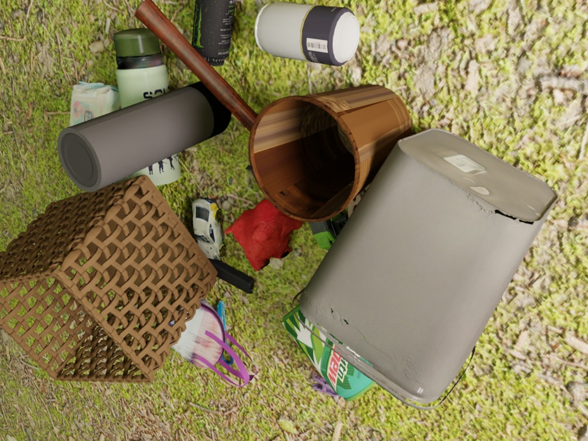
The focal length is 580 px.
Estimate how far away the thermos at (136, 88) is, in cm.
89.1
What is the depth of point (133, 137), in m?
0.740
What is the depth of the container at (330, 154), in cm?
65.2
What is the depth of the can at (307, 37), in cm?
69.2
